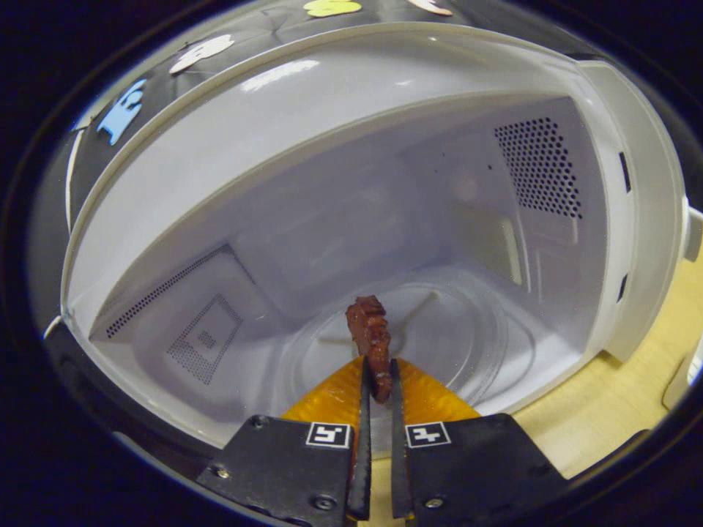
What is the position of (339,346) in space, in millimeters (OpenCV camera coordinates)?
(-14, 103, 242)

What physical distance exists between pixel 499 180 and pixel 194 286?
0.302 m

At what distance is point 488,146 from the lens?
11.0 cm

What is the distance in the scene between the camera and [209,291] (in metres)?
0.241

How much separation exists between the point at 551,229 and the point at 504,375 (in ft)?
0.400

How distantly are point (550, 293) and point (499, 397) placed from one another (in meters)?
0.091

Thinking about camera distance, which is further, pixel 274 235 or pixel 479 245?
pixel 274 235

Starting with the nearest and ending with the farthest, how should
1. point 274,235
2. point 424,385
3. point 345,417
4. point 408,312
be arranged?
point 345,417 → point 424,385 → point 408,312 → point 274,235

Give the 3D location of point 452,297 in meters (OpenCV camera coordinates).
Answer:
(0.108, 0.041, 0.232)

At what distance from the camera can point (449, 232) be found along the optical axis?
0.860 feet

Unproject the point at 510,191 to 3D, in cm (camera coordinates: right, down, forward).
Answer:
(10.0, -5.3, 11.8)

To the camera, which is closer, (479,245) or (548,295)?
(548,295)

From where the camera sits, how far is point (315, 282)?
0.326m

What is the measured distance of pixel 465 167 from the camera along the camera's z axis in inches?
6.07

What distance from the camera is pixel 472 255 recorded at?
0.230 metres

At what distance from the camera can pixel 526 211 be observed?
111 mm

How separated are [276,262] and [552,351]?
32.6 centimetres

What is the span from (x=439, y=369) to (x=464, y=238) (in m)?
0.153

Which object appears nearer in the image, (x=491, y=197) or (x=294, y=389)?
(x=491, y=197)

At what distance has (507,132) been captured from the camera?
0.286ft

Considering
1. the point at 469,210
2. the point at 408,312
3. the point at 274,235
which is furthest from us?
the point at 274,235

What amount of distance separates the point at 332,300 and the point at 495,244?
23.4 cm

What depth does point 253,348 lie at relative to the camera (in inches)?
10.02
